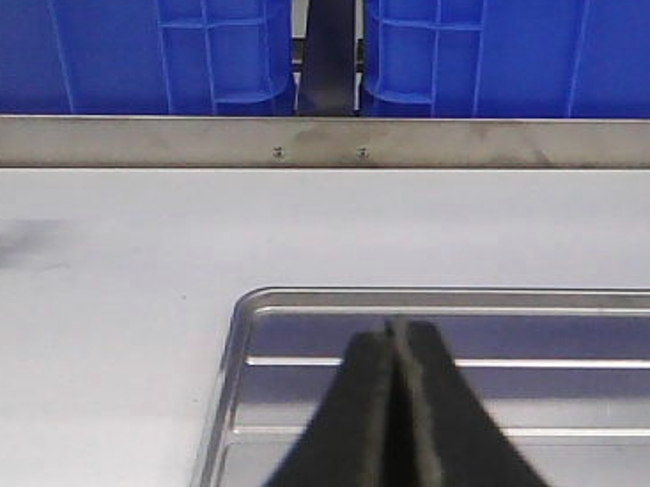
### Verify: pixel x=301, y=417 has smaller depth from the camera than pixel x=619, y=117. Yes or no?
yes

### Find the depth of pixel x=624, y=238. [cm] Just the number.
50.6

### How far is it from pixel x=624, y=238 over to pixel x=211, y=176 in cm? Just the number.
26.5

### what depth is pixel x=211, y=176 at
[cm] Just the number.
58.1

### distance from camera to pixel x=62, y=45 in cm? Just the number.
55.9

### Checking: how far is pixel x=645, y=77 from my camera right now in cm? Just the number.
55.6

